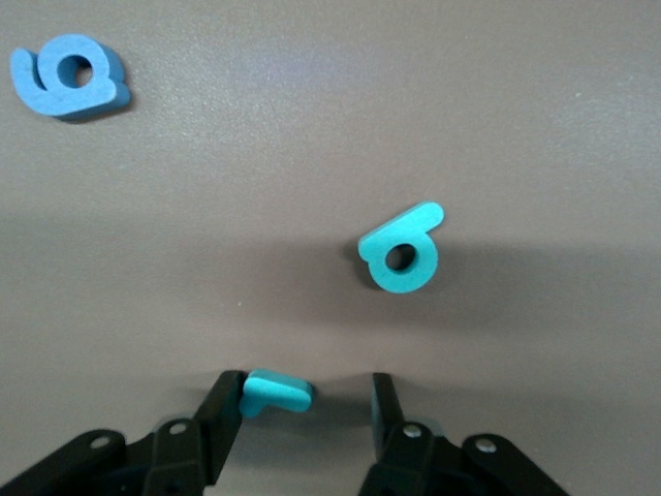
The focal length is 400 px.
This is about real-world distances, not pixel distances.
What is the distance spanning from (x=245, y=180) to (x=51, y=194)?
7.2 cm

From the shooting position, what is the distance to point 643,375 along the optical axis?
0.152m

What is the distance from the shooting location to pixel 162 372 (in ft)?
0.507

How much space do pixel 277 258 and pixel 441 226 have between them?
0.061 metres

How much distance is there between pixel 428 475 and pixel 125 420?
12.2 cm

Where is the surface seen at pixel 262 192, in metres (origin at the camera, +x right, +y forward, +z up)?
(-0.025, 0.144, 0.020)

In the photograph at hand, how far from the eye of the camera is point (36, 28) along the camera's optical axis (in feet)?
0.450

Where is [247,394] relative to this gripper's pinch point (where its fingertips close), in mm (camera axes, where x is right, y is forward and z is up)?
(-21, -18, 7)

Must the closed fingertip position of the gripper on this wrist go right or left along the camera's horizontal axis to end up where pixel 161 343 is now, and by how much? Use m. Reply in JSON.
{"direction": "left", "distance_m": 0.055}

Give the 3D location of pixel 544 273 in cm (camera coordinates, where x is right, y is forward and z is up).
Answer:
(7.8, 14.7, -0.9)

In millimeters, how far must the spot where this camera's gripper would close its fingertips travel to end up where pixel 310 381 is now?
13

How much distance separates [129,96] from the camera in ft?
0.455

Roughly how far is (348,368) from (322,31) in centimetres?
12.2

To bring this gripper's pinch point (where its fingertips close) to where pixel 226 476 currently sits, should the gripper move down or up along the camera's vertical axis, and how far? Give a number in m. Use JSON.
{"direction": "down", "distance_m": 0.032}

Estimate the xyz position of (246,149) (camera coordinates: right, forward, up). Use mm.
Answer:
(-31, 142, 36)

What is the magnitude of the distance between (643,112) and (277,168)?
0.130 m

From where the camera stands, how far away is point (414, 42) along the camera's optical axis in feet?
0.446

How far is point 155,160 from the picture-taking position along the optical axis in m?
0.143

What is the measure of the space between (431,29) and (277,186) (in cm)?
7.5

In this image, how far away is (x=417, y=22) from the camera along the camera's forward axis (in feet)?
0.442

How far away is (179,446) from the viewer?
108 mm

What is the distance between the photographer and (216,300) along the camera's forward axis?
15.0 cm
